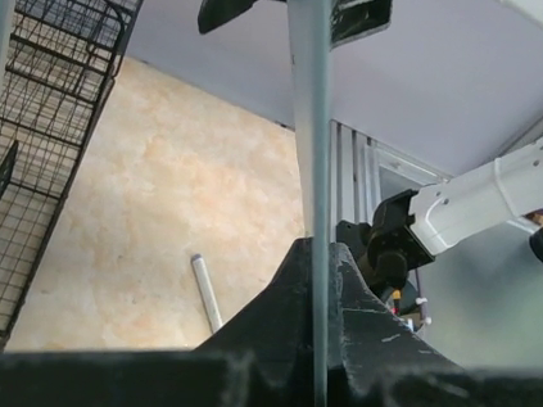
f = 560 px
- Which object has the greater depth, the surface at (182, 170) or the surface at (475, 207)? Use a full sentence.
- Of the surface at (182, 170) and the surface at (475, 207), the camera is farther from the surface at (182, 170).
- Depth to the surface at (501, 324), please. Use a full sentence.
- The camera sees the surface at (501, 324) at a depth of 0.811 m.
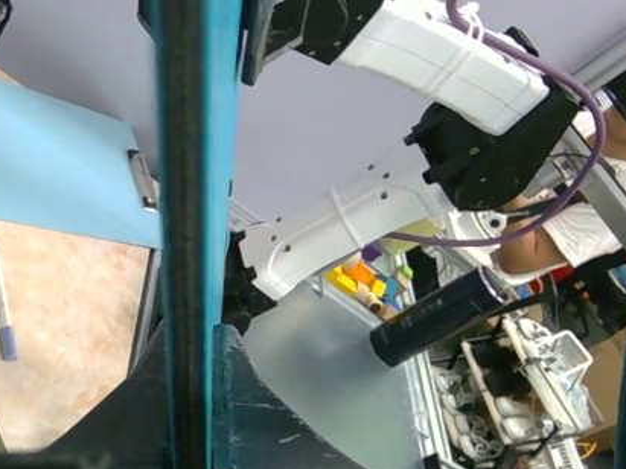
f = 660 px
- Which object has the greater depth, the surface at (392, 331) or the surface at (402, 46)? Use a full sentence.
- Of the surface at (392, 331) and the surface at (402, 46), the camera is farther from the surface at (392, 331).
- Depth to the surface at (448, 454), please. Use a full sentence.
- The camera sees the surface at (448, 454) at a depth of 1.081 m.
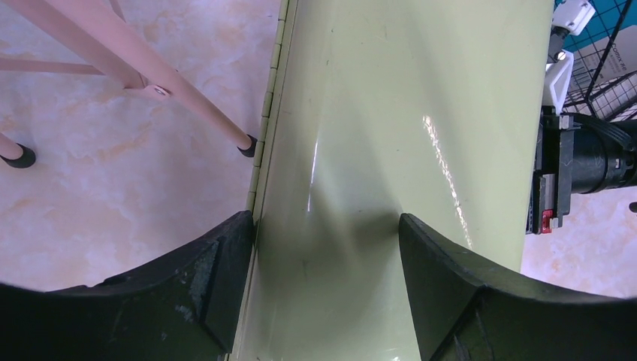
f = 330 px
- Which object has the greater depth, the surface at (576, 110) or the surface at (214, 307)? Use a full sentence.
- Of the surface at (576, 110) and the surface at (214, 307), the camera is farther from the surface at (576, 110).
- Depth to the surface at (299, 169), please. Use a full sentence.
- The camera sees the surface at (299, 169) at a depth of 0.133 m.
